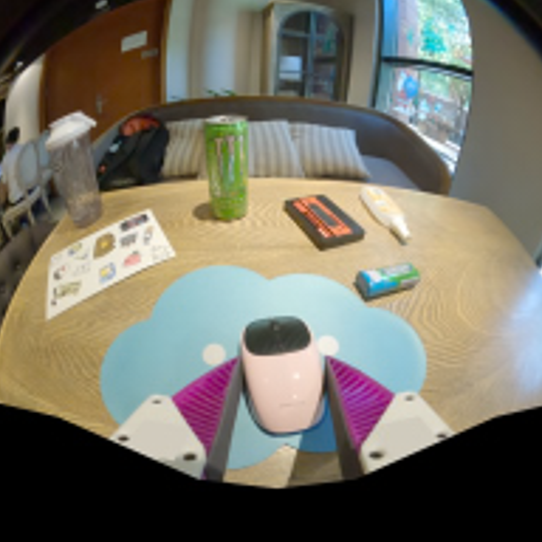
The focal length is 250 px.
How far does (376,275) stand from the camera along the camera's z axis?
0.268 metres

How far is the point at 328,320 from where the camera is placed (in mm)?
245

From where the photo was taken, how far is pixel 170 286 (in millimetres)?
269

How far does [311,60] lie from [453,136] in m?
1.627

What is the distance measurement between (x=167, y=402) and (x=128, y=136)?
4.851ft

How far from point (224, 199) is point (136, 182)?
2.741 ft

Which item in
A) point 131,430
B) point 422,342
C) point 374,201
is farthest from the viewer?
point 374,201

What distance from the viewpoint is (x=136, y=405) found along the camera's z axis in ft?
0.551

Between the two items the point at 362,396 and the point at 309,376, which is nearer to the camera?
the point at 362,396

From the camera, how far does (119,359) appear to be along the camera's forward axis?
0.646 ft

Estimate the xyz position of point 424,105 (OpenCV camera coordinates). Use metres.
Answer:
(1.174, -1.261, 1.273)

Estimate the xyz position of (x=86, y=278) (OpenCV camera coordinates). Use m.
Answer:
(-0.258, 0.012, 0.271)

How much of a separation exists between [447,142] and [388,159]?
54.4cm

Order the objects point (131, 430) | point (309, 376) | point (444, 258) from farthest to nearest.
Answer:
1. point (444, 258)
2. point (309, 376)
3. point (131, 430)

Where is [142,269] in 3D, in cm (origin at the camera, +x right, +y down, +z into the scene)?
(-16.6, -0.1, 28.8)

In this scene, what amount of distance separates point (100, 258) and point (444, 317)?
0.477 m

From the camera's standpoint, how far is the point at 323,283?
0.281 meters

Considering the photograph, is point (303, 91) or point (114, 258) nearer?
point (114, 258)

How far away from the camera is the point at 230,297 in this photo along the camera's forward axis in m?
0.263

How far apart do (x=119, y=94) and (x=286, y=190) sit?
9.995ft

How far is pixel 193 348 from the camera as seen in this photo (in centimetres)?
21.6

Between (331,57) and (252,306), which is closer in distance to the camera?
(252,306)

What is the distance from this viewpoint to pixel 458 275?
303 mm
